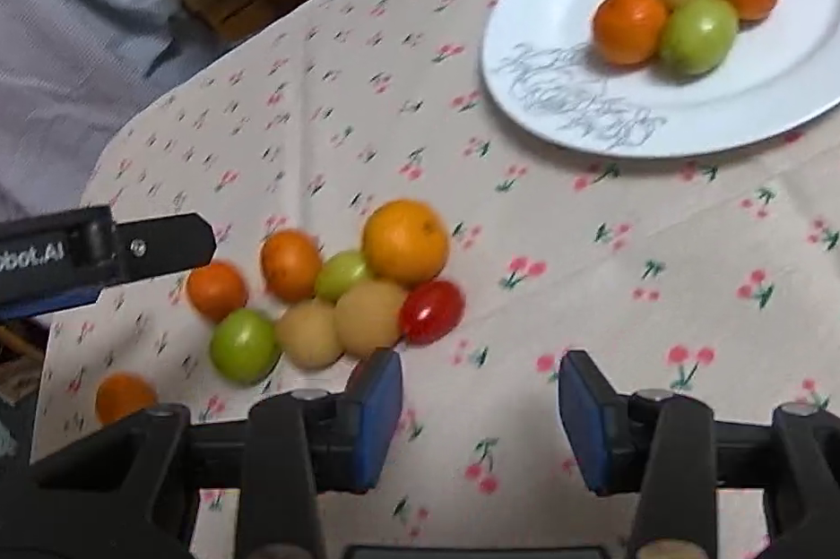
- To bring the green fruit at (699, 32) into the middle of the view after focusing on the red cherry tomato at (430, 311), should I tell the operator to pan right or left?
= right
- If the gripper drifted off the red cherry tomato at (430, 311) and ended up over the green fruit at (699, 32), which way did it drift, left or right?
= right
- Which of the red cherry tomato at (430, 311) or the green fruit at (699, 32) leaves more empty space between itself and the bottom of the image?
= the green fruit
